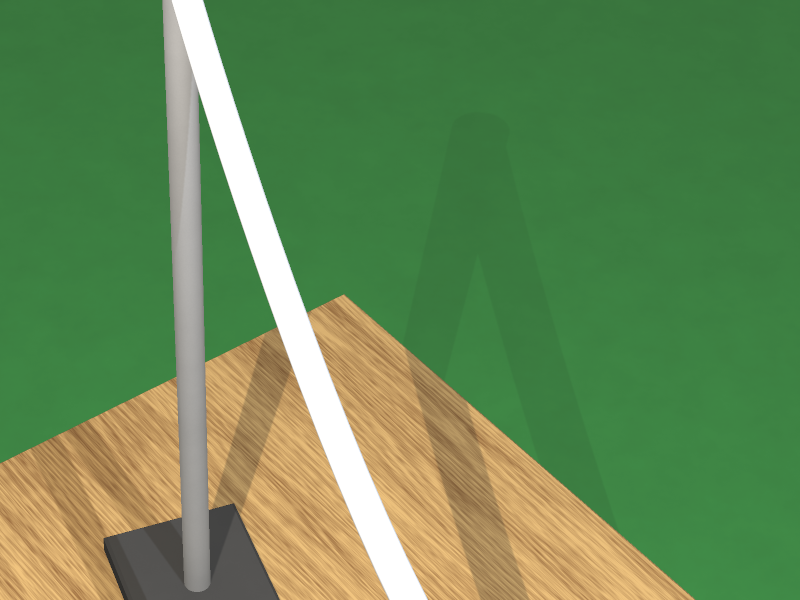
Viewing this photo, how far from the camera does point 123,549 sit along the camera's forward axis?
119.9cm

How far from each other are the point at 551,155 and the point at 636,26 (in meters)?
0.352

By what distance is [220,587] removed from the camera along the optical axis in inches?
46.48

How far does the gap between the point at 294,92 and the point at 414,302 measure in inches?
18.33

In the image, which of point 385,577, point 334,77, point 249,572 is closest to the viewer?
point 385,577

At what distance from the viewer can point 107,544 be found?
120.3 centimetres

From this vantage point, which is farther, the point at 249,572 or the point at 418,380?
the point at 418,380

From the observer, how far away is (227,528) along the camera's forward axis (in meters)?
1.215

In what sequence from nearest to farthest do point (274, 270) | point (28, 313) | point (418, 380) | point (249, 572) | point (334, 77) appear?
point (274, 270)
point (249, 572)
point (418, 380)
point (28, 313)
point (334, 77)

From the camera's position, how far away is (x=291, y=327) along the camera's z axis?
33.79 inches

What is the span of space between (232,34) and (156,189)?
0.374 metres

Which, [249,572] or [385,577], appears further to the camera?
[249,572]

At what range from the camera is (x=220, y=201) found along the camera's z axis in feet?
8.838

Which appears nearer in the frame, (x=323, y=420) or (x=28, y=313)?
(x=323, y=420)

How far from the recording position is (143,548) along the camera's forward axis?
3.938 ft

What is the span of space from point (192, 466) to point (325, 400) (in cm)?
28.2

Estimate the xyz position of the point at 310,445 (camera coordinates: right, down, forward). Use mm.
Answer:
(-56, 91, 1290)

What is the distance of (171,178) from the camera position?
0.983m

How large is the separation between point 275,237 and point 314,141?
6.348ft

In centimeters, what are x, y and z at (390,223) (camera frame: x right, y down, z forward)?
(-1.2, -9.9, 267.5)

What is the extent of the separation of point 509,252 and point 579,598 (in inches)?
57.31

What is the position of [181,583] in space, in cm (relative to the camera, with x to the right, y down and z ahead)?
(-12.5, 16.2, 118.2)

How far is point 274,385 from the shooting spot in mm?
1329
